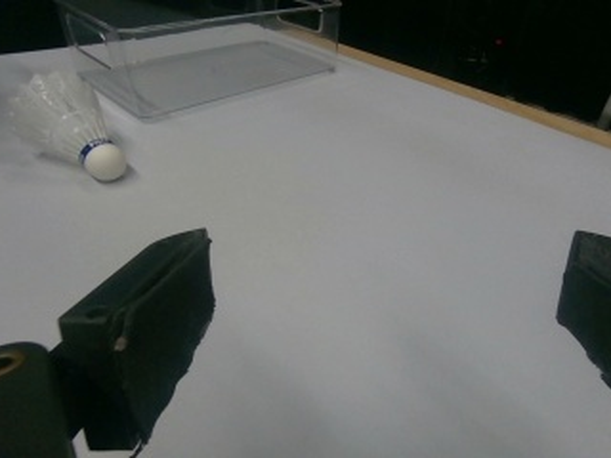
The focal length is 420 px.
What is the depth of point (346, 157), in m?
0.34
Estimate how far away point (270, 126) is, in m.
0.38
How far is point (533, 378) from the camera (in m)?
0.19
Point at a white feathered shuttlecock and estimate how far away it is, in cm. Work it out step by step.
Location: (58, 121)
Edges: (55, 155), (92, 93)
Size in the image = sqrt((92 - 55)**2 + (155 - 93)**2) = 72 px
Actual size ~ 5.3 cm
Depth = focal length * actual size / size in the image = 420 * 5.3 / 72 = 30.9 cm
